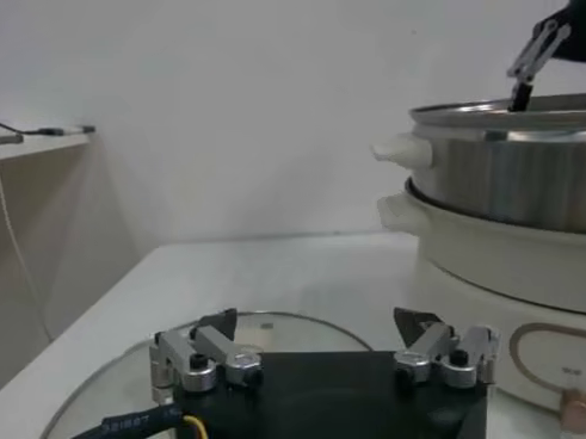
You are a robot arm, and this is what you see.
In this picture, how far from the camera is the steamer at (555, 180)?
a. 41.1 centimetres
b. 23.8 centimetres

b. 23.8 centimetres

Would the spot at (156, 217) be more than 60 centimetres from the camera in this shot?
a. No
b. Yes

b. Yes

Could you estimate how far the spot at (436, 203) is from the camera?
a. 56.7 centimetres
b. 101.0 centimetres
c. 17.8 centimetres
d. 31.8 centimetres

d. 31.8 centimetres

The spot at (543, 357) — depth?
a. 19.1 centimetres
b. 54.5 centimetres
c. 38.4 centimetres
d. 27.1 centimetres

d. 27.1 centimetres

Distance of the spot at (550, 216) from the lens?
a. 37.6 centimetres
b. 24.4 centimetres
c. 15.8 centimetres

b. 24.4 centimetres

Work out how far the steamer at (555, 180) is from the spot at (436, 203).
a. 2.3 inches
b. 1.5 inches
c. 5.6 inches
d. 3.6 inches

d. 3.6 inches

